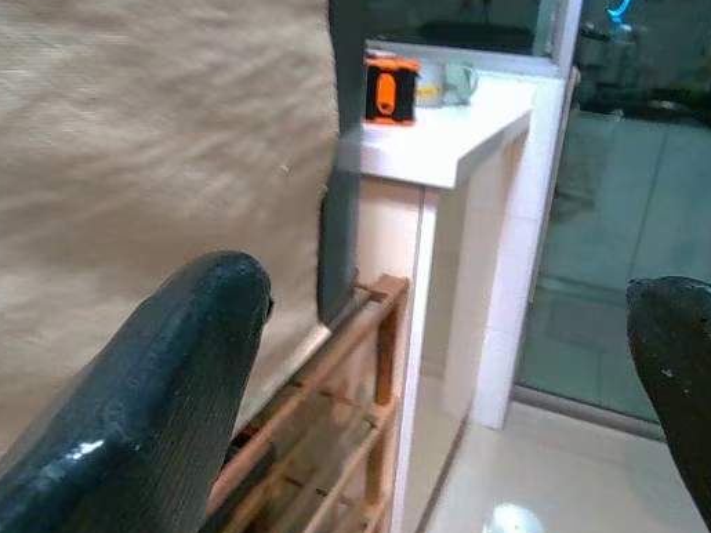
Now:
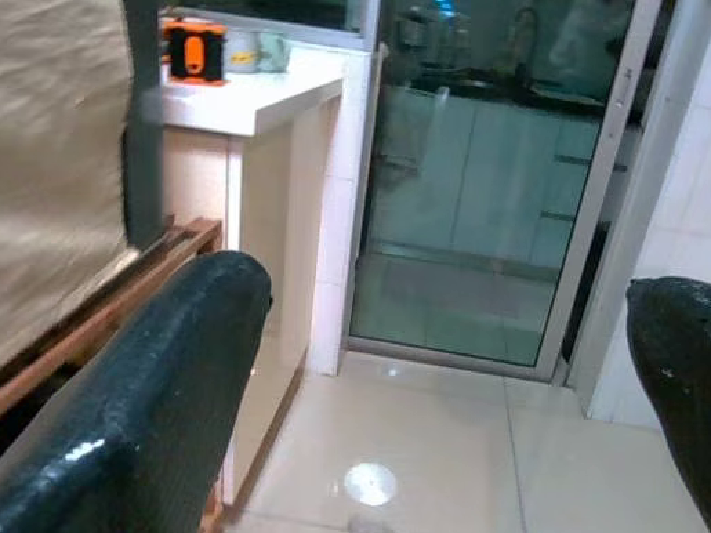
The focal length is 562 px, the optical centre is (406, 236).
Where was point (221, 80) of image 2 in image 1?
[411, 120]
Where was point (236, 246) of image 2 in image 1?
[422, 309]
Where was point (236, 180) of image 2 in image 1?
[429, 235]
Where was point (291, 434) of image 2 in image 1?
[456, 494]
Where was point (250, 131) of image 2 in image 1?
[450, 183]
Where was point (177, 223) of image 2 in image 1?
[362, 280]
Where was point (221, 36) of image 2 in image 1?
[416, 72]
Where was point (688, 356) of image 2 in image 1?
on the gripper
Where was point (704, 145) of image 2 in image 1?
out of view
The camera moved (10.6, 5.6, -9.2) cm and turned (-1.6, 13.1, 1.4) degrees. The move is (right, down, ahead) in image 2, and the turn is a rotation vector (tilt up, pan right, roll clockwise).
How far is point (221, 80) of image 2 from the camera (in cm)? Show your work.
In image 1: (411, 120)
Lens distortion: small
With the camera's turn undone = (411, 120) rotated by (1.6, -13.1, -1.4) degrees = (277, 102)
Disparity in x = 277 - 221 = 56 px
Pixels from centre = 277 - 406 = -129 px
Depth = (focal length × move right - pixels from centre × move ahead) / disparity = (562 × 10.6 - (-129) × (-9.2)) / 56 = (5957.2 - 1186.8) / 56 = 4770.4 / 56 = 85.2 cm
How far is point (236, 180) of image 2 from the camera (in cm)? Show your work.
In image 1: (429, 235)
Lens distortion: small
With the camera's turn undone = (429, 235) rotated by (1.6, -13.1, -1.4) degrees = (299, 220)
Disparity in x = 299 - 236 = 63 px
Pixels from centre = 299 - 406 = -107 px
Depth = (focal length × move right - pixels from centre × move ahead) / disparity = (562 × 10.6 - (-107) × (-9.2)) / 63 = (5957.2 - 984.4) / 63 = 4972.8 / 63 = 78.9 cm
